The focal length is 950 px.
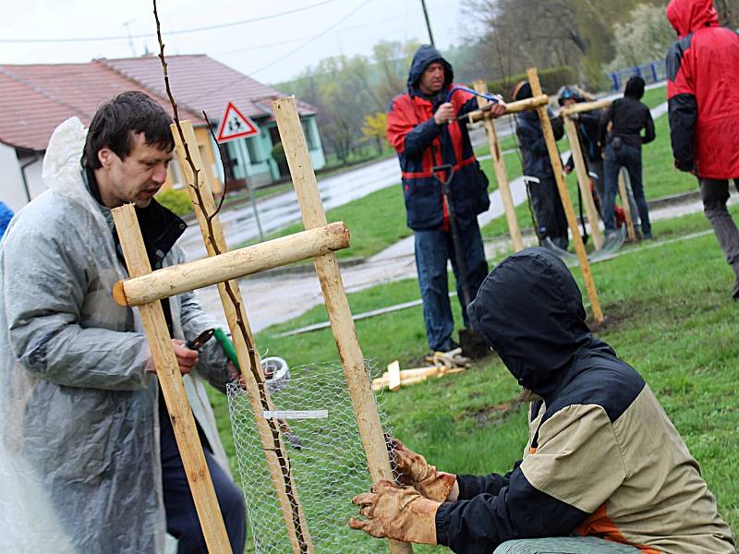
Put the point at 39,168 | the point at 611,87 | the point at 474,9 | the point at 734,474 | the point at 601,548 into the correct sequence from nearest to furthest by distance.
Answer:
1. the point at 601,548
2. the point at 734,474
3. the point at 474,9
4. the point at 39,168
5. the point at 611,87

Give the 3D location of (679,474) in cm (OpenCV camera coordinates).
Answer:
(80, 51, 245)

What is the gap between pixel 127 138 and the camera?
296 cm

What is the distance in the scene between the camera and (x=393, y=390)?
276 inches

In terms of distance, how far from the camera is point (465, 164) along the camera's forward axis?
23.6 feet

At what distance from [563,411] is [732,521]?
148cm

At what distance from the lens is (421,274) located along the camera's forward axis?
7387 mm

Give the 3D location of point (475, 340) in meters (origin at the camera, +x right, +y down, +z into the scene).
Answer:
(0.81, 0.49, 7.31)

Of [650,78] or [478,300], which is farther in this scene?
[650,78]

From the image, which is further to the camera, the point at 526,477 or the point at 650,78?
the point at 650,78

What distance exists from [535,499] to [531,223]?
1192cm

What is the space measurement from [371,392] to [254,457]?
733 mm

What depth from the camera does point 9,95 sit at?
37.3 metres

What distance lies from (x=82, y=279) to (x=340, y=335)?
0.91 metres

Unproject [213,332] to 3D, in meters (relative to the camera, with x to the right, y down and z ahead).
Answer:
(-0.52, 0.19, 3.19)

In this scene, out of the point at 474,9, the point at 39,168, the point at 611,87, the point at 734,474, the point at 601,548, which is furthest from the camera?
the point at 611,87

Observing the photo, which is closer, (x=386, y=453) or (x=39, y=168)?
(x=386, y=453)

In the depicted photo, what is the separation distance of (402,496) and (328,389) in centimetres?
130

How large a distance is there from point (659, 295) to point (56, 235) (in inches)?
227

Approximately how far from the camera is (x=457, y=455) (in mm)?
4742

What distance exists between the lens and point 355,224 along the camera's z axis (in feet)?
66.6

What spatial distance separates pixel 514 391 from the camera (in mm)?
5969

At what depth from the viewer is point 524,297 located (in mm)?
2529
